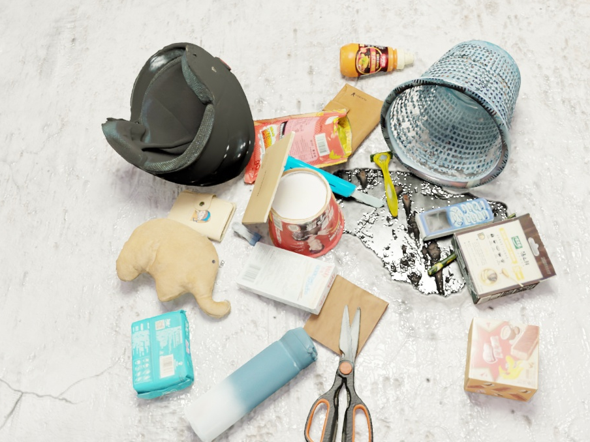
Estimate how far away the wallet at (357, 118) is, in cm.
115.8
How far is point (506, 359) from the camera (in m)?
0.837
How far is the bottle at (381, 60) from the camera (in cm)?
120.5
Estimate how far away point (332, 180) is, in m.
1.063
